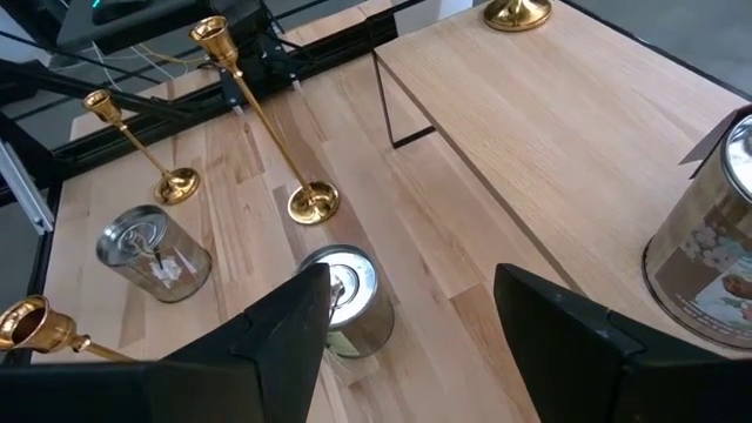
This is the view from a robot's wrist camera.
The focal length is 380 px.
To get my fingers lined up with the silver can at (147, 248), which way and how far do I move sideways?
9.8 inches left.
find the forward offset of the silver can at (147, 248) from the fingertips along the gripper's pointing direction
9.7 inches.
